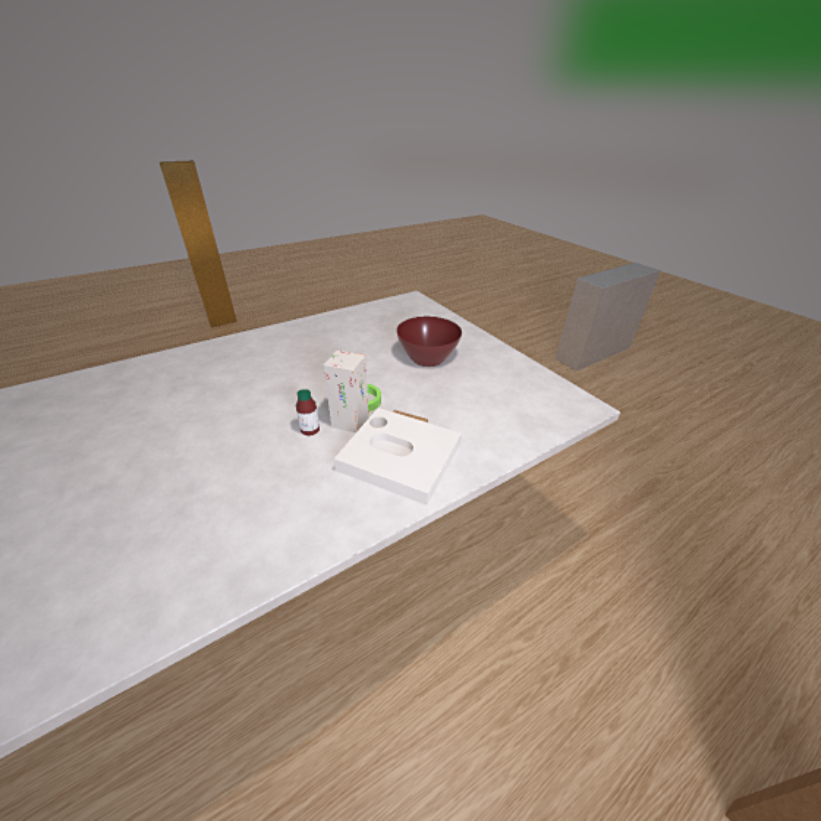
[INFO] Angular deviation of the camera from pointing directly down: 52°
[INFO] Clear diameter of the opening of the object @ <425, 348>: 19.1 cm
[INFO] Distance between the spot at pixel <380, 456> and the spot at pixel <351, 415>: 14.2 cm
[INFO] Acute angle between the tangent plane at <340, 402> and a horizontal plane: 90°
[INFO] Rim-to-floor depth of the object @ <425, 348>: 9.2 cm
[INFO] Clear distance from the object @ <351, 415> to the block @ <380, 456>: 1.8 cm
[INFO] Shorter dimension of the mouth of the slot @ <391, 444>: 5.3 cm
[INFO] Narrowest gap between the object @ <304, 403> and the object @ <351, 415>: 2.8 cm
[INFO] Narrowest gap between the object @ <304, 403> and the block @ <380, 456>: 10.6 cm
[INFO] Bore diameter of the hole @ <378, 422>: 4.2 cm
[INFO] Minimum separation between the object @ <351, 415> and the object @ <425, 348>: 23.5 cm
